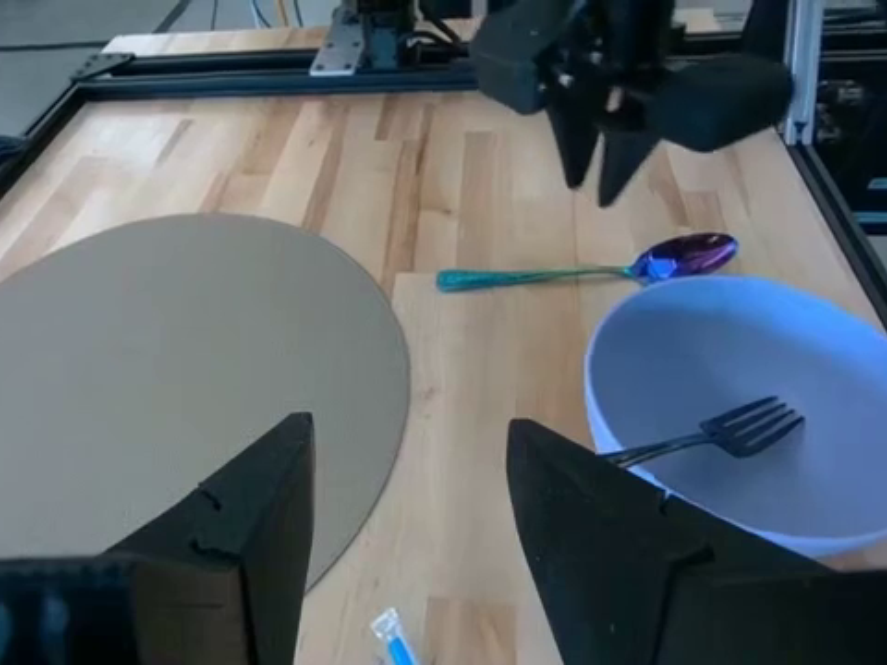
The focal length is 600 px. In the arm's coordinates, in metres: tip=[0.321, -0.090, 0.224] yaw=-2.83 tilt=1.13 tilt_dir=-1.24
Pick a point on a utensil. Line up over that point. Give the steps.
Utensil: at (688, 255)
Where the gripper would land: below the picture
Error right in the picture ≈ 0.203 m
Error up in the picture ≈ 0.260 m
Picture right, in the arm's axes = (cos(yaw), sin(yaw)) = (cos(-2.83), sin(-2.83)) = (-0.952, -0.307)
Picture up, in the arm's axes = (-sin(yaw), cos(yaw)) = (0.307, -0.952)
Move = error right × picture right + error up × picture up = 0.203 × (-0.952, -0.307) + 0.260 × (0.307, -0.952) = (-0.113, -0.310) m
Target = tip + move = (0.321, -0.090) + (-0.113, -0.310) = (0.208, -0.400) m
Distance to move = √((-0.113)² + (-0.310)²) = 0.330 m
Already lined up (within 0.02 m)? 0.330 ≥ 0.02, so no
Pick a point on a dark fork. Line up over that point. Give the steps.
Dark fork: at (754, 425)
Where the gripper would land: below the picture
Error right in the picture ≈ 0.191 m
Error up in the picture ≈ 0.127 m
Picture right, in the arm's axes = (cos(yaw), sin(yaw)) = (cos(-2.83), sin(-2.83)) = (-0.952, -0.307)
Picture up, in the arm's axes = (-sin(yaw), cos(yaw)) = (0.307, -0.952)
Move = error right × picture right + error up × picture up = 0.191 × (-0.952, -0.307) + 0.127 × (0.307, -0.952) = (-0.143, -0.180) m
Target = tip + move = (0.321, -0.090) + (-0.143, -0.180) = (0.178, -0.270) m
Distance to move = √((-0.143)² + (-0.180)²) = 0.230 m
Already lined up (within 0.02 m)? 0.230 ≥ 0.02, so no
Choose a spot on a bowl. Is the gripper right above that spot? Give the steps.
Bowl: at (714, 342)
Where the gripper would land: below the picture
Error right in the picture ≈ 0.182 m
Error up in the picture ≈ 0.173 m
Picture right, in the arm's axes = (cos(yaw), sin(yaw)) = (cos(-2.83), sin(-2.83)) = (-0.952, -0.307)
Picture up, in the arm's axes = (-sin(yaw), cos(yaw)) = (0.307, -0.952)
Move = error right × picture right + error up × picture up = 0.182 × (-0.952, -0.307) + 0.173 × (0.307, -0.952) = (-0.120, -0.221) m
Target = tip + move = (0.321, -0.090) + (-0.120, -0.221) = (0.201, -0.311) m
Distance to move = √((-0.120)² + (-0.221)²) = 0.251 m
Lined up (within 0.02 m)? 0.251 ≥ 0.02, so no
